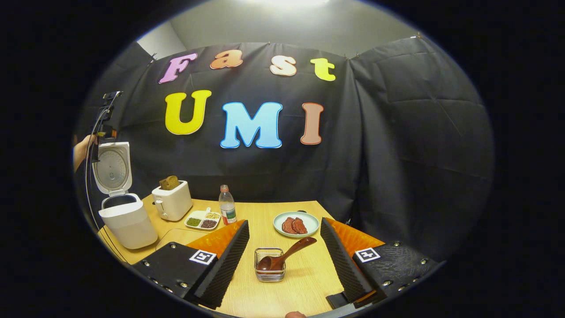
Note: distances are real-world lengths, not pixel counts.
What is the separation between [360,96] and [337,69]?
12.12 inches

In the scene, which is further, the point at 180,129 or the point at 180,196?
the point at 180,129

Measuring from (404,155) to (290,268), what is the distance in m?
0.82

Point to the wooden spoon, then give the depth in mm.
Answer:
(287, 255), 255 mm

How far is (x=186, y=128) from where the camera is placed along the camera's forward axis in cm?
67.8

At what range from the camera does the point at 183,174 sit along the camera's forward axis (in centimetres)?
71.2

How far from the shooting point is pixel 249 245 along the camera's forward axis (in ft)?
1.36

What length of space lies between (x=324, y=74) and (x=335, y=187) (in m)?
0.91

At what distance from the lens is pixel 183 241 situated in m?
0.35

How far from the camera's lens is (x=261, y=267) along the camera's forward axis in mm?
253

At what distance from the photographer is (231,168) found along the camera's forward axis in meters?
0.78

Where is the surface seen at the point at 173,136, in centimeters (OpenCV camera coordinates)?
(-67.5, -17.2, 66.2)

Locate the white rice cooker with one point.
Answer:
(123,223)

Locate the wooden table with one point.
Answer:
(282, 296)

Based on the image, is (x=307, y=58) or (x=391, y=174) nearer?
(x=391, y=174)

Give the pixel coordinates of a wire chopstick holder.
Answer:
(270, 274)

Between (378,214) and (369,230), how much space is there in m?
0.15

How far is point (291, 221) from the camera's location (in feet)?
1.86

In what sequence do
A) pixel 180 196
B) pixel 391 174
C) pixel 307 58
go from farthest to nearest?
pixel 307 58 > pixel 391 174 > pixel 180 196

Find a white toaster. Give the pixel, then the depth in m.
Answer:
(171, 204), 0.445 m

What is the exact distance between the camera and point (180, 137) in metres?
0.68

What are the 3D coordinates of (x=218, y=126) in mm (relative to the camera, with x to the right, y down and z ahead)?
(-371, -223, 728)

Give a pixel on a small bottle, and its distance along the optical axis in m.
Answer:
(227, 210), 0.478 m
